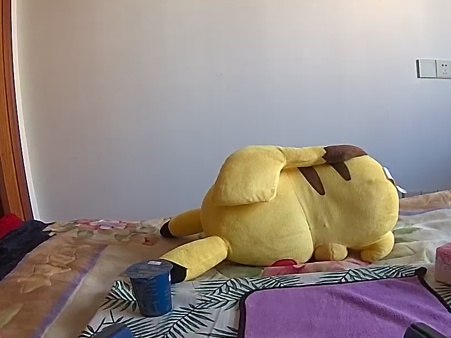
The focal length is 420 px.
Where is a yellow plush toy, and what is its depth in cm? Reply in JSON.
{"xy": [301, 212], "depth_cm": 74.3}
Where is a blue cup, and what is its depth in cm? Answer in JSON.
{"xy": [151, 288], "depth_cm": 53.5}
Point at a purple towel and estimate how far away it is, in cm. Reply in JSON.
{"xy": [341, 336], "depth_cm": 47.5}
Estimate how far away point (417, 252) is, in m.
0.758
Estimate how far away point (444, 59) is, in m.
1.583
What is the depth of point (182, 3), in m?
1.512
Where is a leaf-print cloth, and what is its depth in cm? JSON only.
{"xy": [189, 330], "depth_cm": 51.6}
